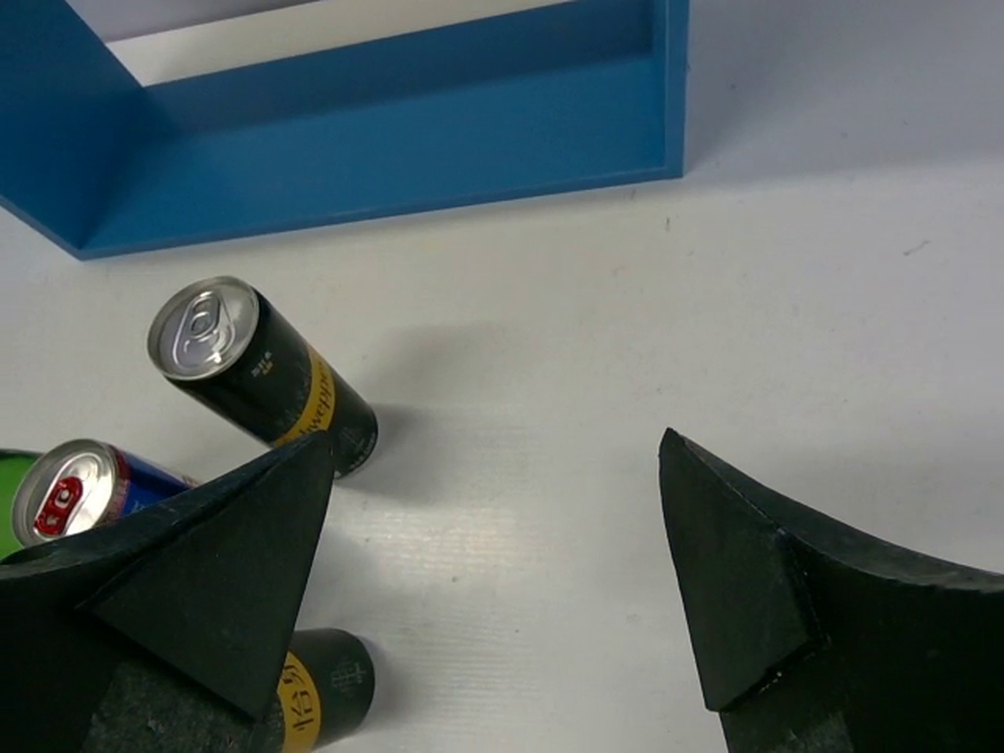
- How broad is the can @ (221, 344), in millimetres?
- 52 mm.
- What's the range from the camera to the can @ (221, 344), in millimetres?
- 265 mm.
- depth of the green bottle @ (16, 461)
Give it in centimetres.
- 28.5 cm.
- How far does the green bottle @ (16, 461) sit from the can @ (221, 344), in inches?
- 4.7 in.
